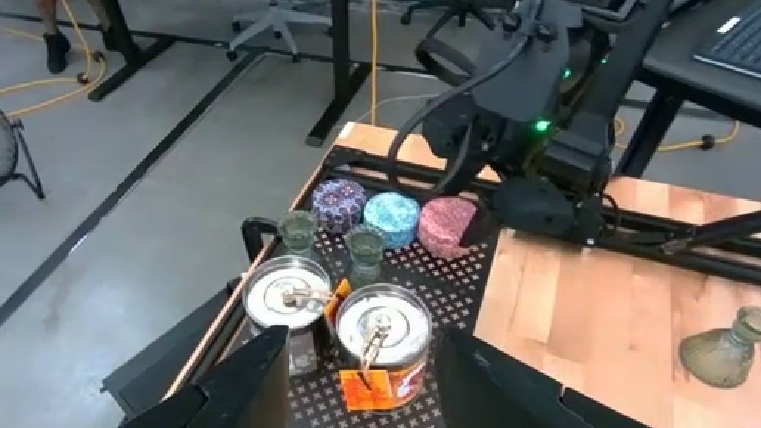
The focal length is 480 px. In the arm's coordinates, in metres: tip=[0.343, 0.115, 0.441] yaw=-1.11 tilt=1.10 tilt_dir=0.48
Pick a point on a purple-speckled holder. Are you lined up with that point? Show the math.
Purple-speckled holder: at (339, 198)
Spot straight below the gripper: below the picture
Offset right in the picture ≈ 0.003 m
Offset up in the picture ≈ 0.365 m
Picture right, in the arm's axes = (cos(yaw), sin(yaw)) = (cos(-1.11), sin(-1.11)) = (0.445, -0.896)
Picture up, in the arm's axes = (-sin(yaw), cos(yaw)) = (0.896, 0.445)
Move = offset right * picture right + offset up * picture up = 0.003 * (0.445, -0.896) + 0.365 * (0.896, 0.445) = (0.328, 0.160) m
New position = tip + move = (0.343, 0.115) + (0.328, 0.160) = (0.671, 0.275) m
Distance to move = sqrt(0.328^2 + 0.160^2) = 0.365 m
Lined up (within 0.02 m)? 0.365 >= 0.02, so no
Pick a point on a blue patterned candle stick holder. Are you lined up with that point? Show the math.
Blue patterned candle stick holder: at (393, 211)
Spot straight below the gripper: below the picture
Offset right in the picture ≈ 0.060 m
Offset up in the picture ≈ 0.340 m
Picture right, in the arm's axes = (cos(yaw), sin(yaw)) = (cos(-1.11), sin(-1.11)) = (0.445, -0.896)
Picture up, in the arm's axes = (-sin(yaw), cos(yaw)) = (0.896, 0.445)
Move = offset right * picture right + offset up * picture up = 0.060 * (0.445, -0.896) + 0.340 * (0.896, 0.445) = (0.331, 0.098) m
New position = tip + move = (0.343, 0.115) + (0.331, 0.098) = (0.674, 0.213) m
Distance to move = sqrt(0.331^2 + 0.098^2) = 0.345 m
Lined up (within 0.02 m)? 0.345 >= 0.02, so no
